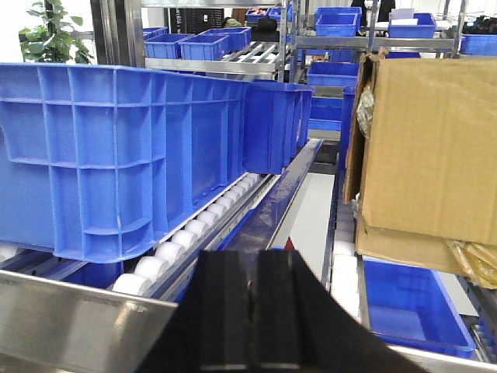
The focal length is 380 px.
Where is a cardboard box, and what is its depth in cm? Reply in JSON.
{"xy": [427, 148], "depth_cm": 38.7}
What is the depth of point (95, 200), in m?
0.362
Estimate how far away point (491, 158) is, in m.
0.370
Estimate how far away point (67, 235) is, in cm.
37.6
